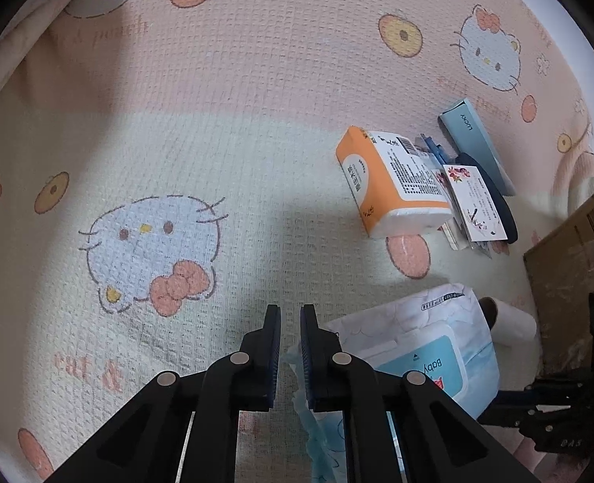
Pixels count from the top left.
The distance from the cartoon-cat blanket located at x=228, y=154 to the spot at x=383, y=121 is 0.20 m.
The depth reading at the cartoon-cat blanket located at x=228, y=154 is 0.22 m.
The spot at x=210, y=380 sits 0.07 m from the camera.
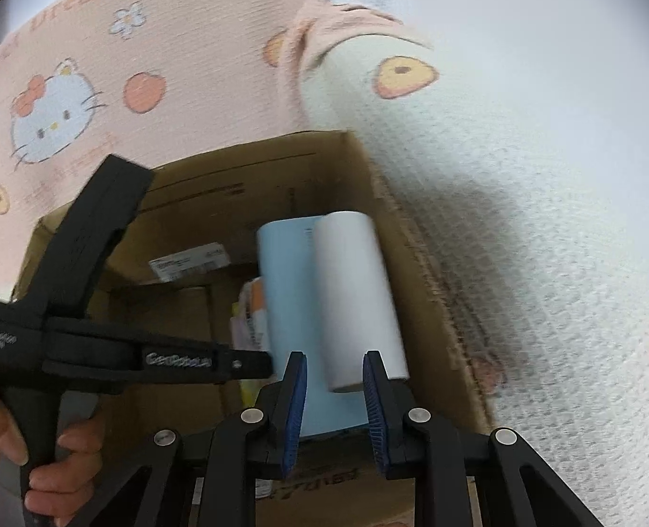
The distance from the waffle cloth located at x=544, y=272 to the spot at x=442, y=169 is 0.09 m.
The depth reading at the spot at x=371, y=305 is 0.15 m.
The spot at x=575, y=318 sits 0.10 m from the camera.
